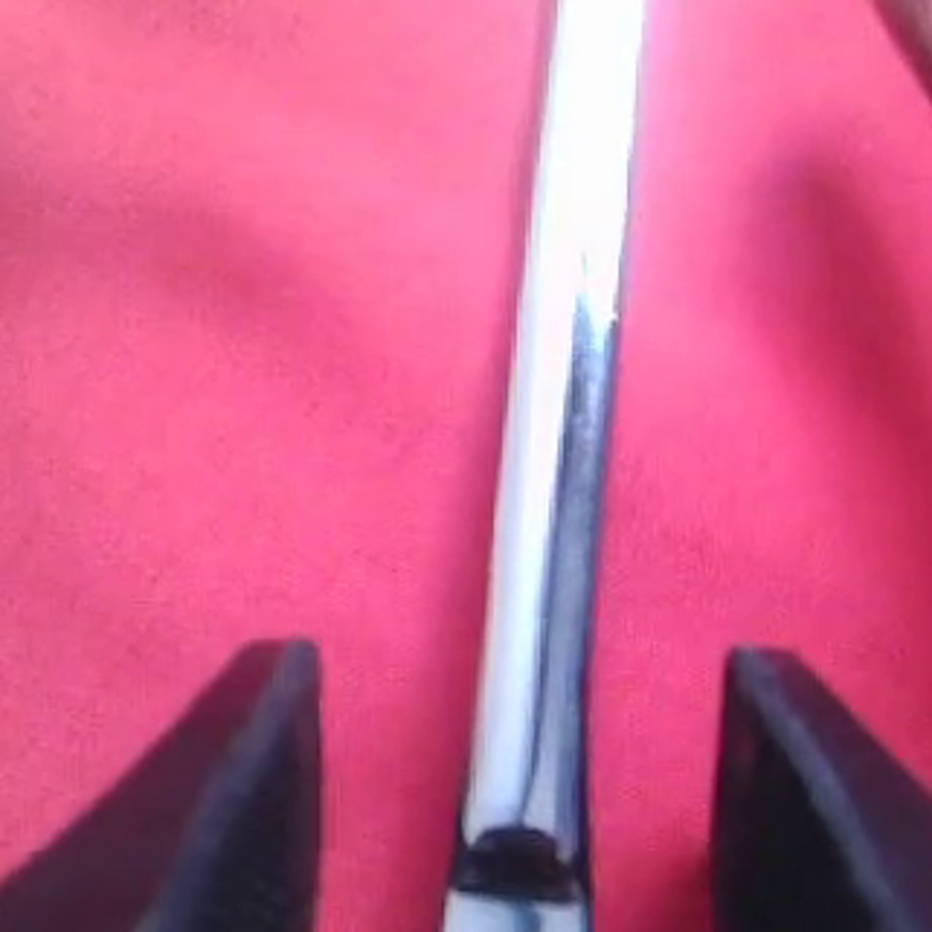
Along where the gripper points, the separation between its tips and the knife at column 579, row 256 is thirty-seven millimetres.
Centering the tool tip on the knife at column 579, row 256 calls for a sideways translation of four millimetres to the right.
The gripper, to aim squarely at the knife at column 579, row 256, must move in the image up.
